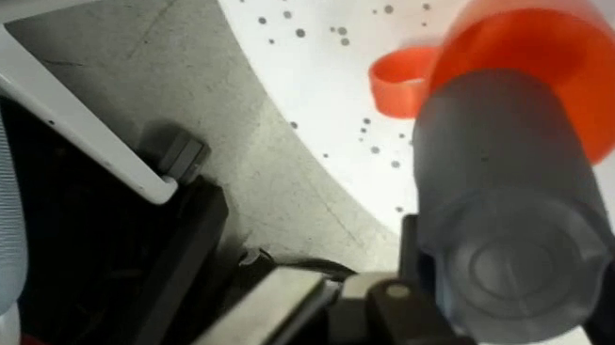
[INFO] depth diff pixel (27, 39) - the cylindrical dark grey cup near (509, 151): 32.0 inches
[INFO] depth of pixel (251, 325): 4.4 inches
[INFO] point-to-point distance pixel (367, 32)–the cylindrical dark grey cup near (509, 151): 3.6 inches
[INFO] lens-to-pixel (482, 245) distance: 5.6 inches
